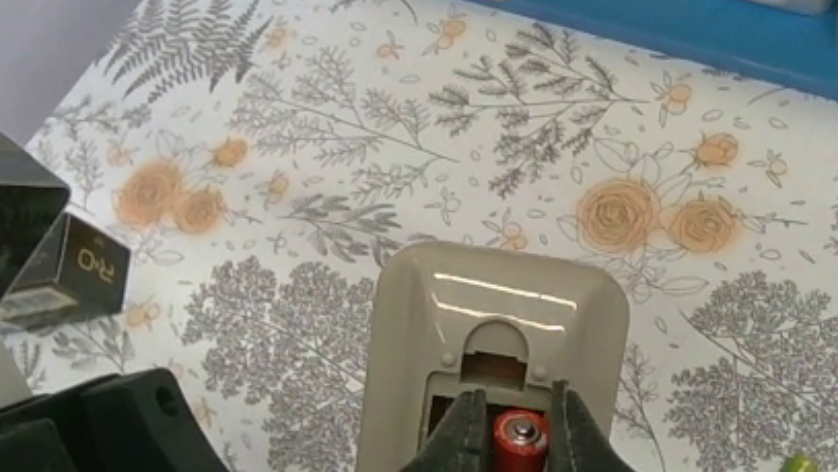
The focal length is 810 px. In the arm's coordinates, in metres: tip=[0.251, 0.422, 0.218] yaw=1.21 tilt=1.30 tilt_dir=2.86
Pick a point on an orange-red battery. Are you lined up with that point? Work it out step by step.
Orange-red battery: at (519, 442)
Where the gripper would land if it went straight down: (520, 411)
Offset right in the picture ≈ 0.004 m
Offset up in the picture ≈ -0.010 m
Picture right, in the arm's axes = (cos(yaw), sin(yaw)) = (cos(1.21), sin(1.21)) = (0.353, 0.936)
Picture up, in the arm's axes = (-sin(yaw), cos(yaw)) = (-0.936, 0.353)
Move = offset right × picture right + offset up × picture up = 0.004 × (0.353, 0.936) + (-0.010) × (-0.936, 0.353) = (0.011, 0.000) m
Goal = tip + move = (0.251, 0.422) + (0.011, 0.000) = (0.262, 0.422) m
Distance to move = √(0.011² + 0.000²) = 0.011 m
Lined up (within 0.02 m)? 0.011 < 0.02, so yes
